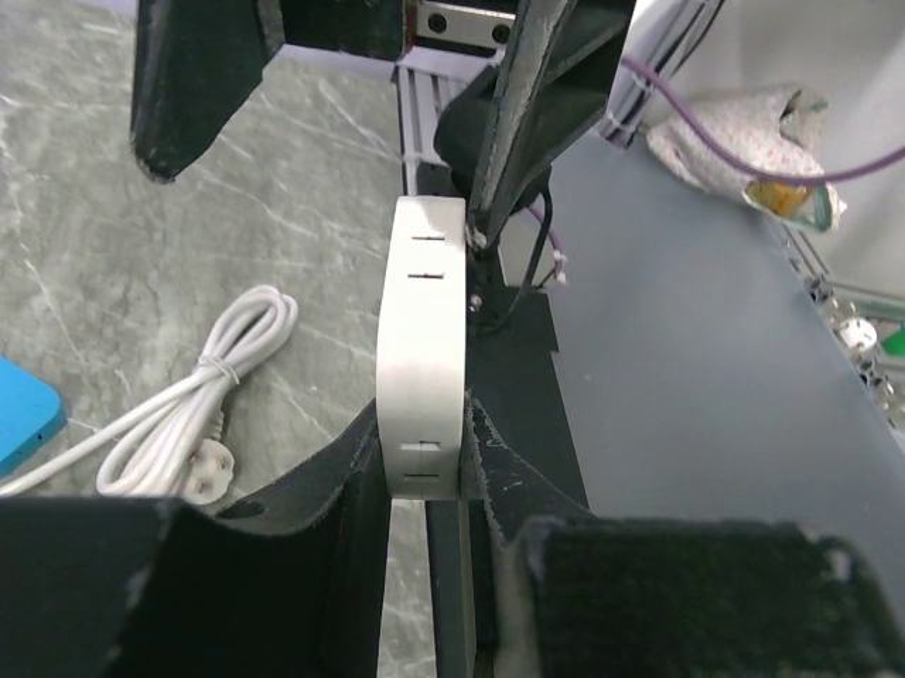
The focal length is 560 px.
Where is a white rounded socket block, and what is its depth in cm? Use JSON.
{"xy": [422, 307], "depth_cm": 10.7}
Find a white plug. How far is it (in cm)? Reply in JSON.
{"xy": [208, 479], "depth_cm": 29.4}
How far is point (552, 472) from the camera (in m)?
0.393
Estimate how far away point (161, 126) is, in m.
0.122
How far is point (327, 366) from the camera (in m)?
0.390
